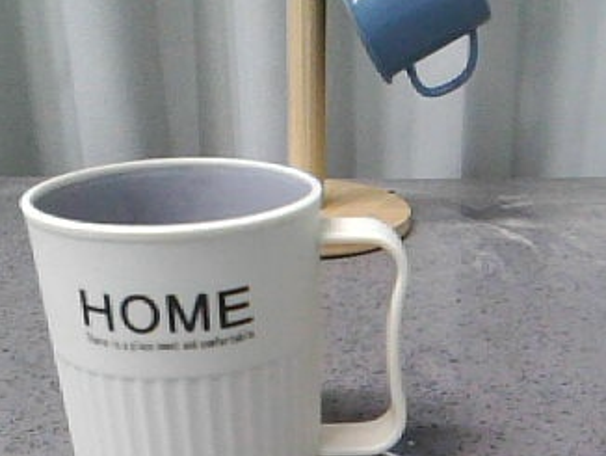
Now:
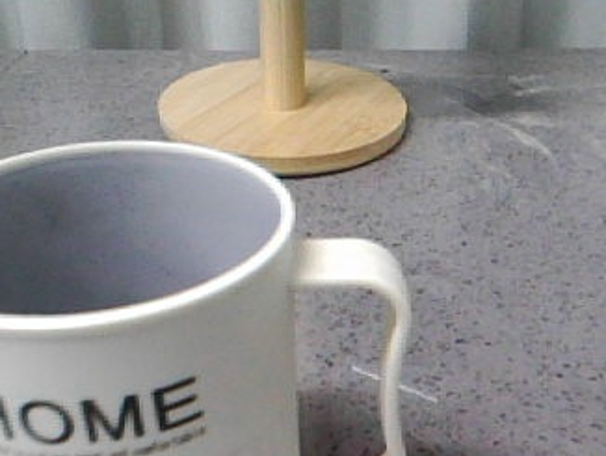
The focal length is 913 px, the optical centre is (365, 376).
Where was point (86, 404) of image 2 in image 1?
[170, 298]
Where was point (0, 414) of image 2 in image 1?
[106, 309]
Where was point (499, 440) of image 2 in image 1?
[484, 420]
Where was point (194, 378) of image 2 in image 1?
[247, 288]
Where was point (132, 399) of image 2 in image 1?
[203, 297]
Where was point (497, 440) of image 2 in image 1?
[483, 420]
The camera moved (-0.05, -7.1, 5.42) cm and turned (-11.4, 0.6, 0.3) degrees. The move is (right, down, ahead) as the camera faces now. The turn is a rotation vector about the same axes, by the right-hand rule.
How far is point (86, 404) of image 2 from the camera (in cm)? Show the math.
Match in image 1: (170, 298)
Lens distortion: small
Corrected for the turn = (170, 298) rotated by (11.4, -0.6, -0.3) degrees = (151, 110)
Shift in y = 110 - 404 = -294 px
Pixels from centre = 110 - 376 = -266 px
Depth = (focal length * move down - pixels from centre * move ahead) / shift = (913 * (-7.1) - (-266) * 5.42) / (-294) = (-6482.3 - (-1441.72)) / (-294) = -5040.58 / (-294) = 17.1 cm
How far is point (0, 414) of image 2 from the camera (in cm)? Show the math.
Match in image 1: (106, 309)
Lens distortion: small
Corrected for the turn = (106, 309) rotated by (11.4, -0.6, -0.3) degrees = (85, 122)
Shift in y = 122 - 414 = -292 px
Pixels from centre = 122 - 376 = -254 px
Depth = (focal length * move down - pixels from centre * move ahead) / shift = (913 * (-7.1) - (-254) * 5.42) / (-292) = (-6482.3 - (-1376.68)) / (-292) = -5105.62 / (-292) = 17.5 cm
